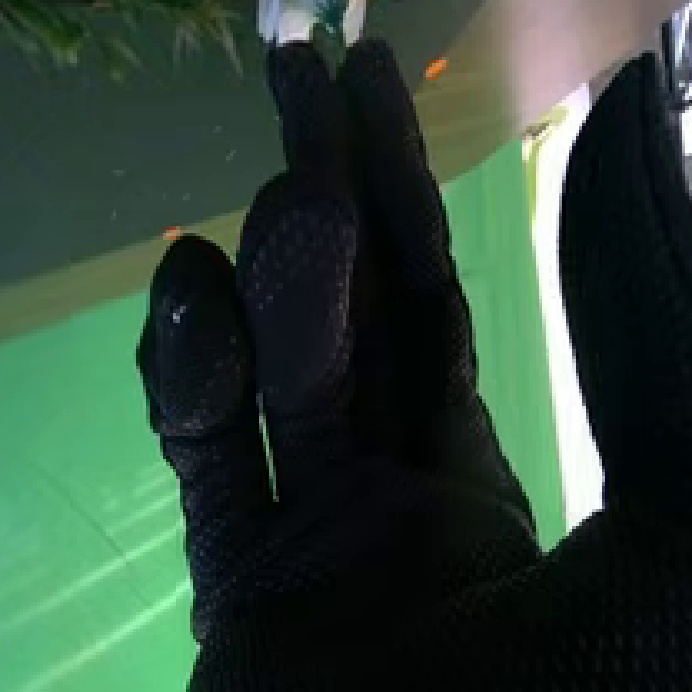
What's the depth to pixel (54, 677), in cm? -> About 67.3 cm.
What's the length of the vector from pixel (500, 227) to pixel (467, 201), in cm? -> About 13.5 cm.
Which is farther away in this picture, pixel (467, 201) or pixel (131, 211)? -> Pixel (467, 201).
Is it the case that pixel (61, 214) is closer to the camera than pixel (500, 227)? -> Yep.
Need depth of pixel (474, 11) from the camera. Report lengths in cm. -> About 18.9 cm.
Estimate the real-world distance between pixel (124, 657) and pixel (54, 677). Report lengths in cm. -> About 11.2 cm.
